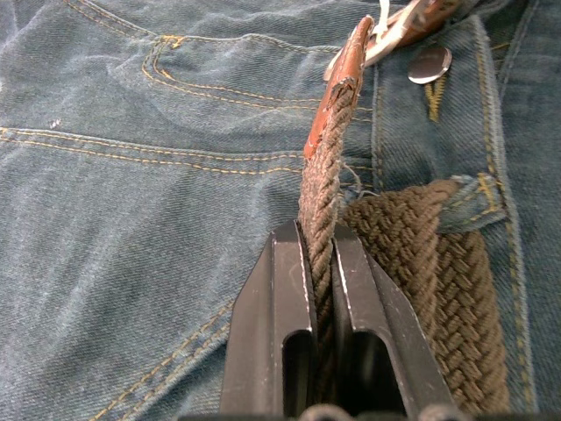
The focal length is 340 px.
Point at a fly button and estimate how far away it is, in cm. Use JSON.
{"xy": [429, 64], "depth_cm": 12.9}
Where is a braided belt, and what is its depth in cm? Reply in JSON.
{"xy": [320, 189], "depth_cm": 7.9}
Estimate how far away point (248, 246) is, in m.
0.107
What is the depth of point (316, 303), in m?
0.070
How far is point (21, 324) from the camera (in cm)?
11.1
